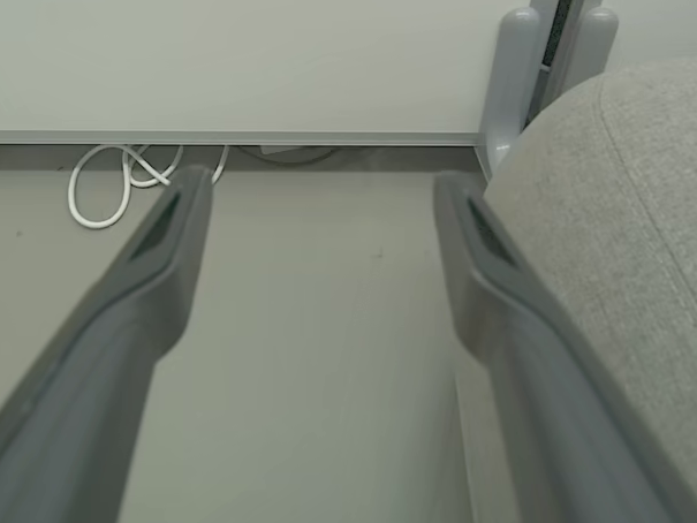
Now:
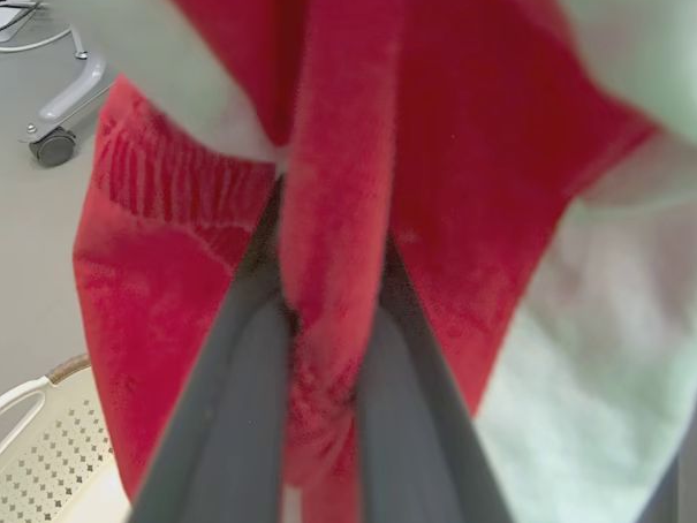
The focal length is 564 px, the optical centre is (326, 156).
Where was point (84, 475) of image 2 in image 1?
out of view
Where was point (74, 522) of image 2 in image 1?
out of view
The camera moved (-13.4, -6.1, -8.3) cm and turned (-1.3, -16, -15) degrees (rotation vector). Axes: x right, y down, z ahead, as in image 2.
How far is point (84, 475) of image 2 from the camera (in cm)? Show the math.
Same point in image 1: out of view, so can't triangulate
Depth by eye ≈ 51.6 cm
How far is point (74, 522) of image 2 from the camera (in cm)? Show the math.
Same point in image 1: out of view, so can't triangulate
Depth by eye ≈ 49.8 cm
